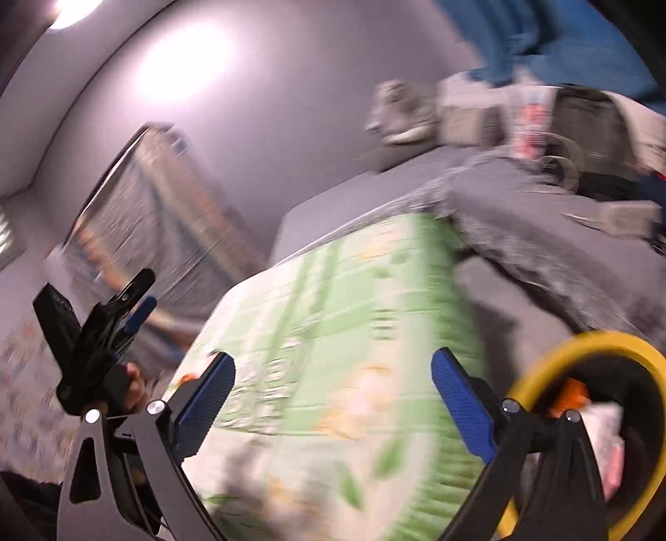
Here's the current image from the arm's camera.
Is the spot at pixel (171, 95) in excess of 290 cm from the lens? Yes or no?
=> No
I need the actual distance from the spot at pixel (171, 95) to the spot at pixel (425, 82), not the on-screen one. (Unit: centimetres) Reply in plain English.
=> The spot at pixel (425, 82) lies at a distance from the spot at pixel (171, 95) of about 212.2 cm.
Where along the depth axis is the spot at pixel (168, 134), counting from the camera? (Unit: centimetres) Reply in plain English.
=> In camera coordinates, the spot at pixel (168, 134) has a depth of 133.0 cm.
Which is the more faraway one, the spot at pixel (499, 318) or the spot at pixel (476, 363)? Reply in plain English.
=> When the spot at pixel (499, 318) and the spot at pixel (476, 363) are compared by camera distance, the farther is the spot at pixel (499, 318).
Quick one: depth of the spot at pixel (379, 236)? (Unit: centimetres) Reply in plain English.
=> Relative to the camera, the spot at pixel (379, 236) sits at a depth of 57.6 cm.
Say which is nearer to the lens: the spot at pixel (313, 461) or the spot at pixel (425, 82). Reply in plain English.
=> Of the spot at pixel (313, 461) and the spot at pixel (425, 82), nearest the camera position is the spot at pixel (313, 461).
